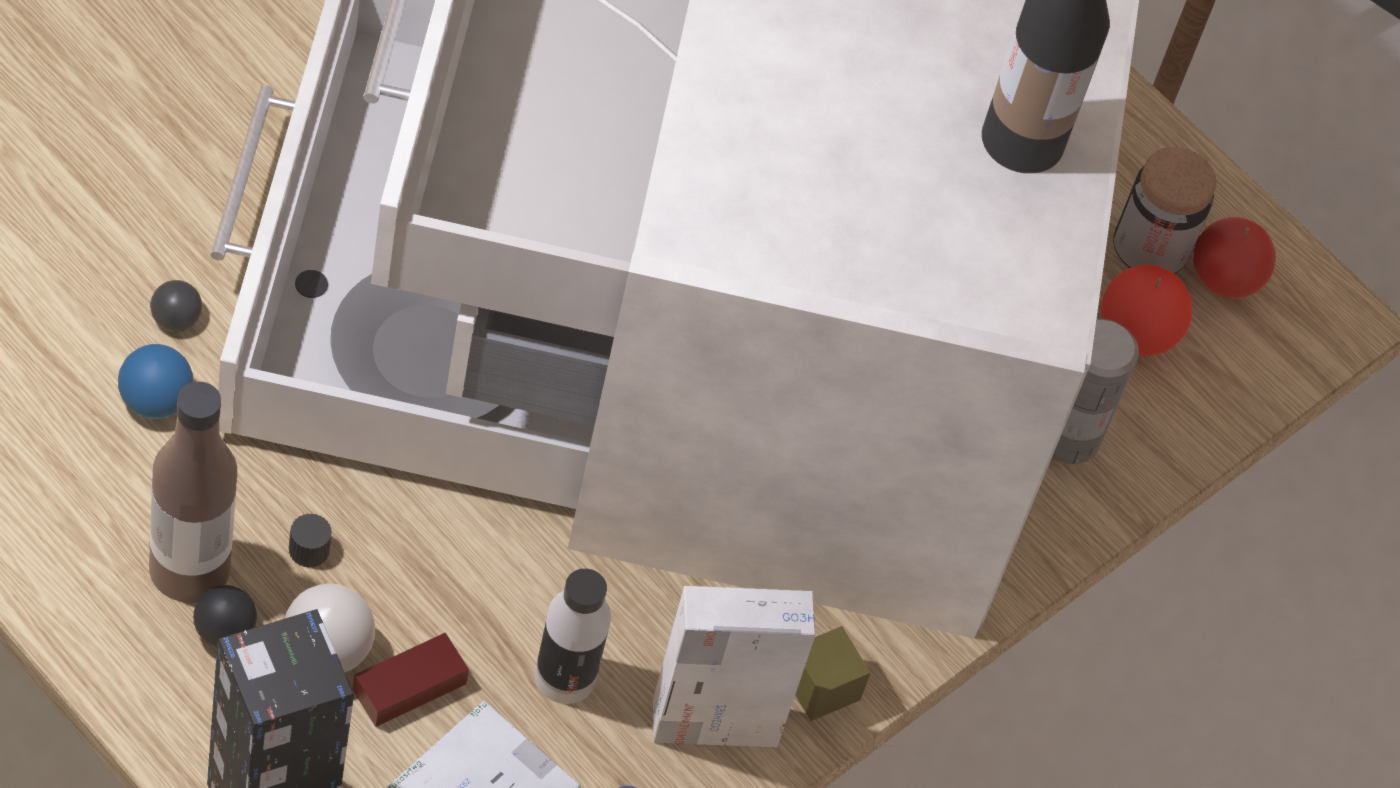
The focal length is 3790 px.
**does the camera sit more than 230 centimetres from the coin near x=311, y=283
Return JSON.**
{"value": true}

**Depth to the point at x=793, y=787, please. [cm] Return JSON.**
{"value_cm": 278}

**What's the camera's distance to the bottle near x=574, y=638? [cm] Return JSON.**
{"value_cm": 271}

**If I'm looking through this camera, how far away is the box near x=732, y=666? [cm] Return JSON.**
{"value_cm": 269}

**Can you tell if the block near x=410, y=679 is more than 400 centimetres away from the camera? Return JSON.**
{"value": false}

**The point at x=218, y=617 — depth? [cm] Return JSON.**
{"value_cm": 274}

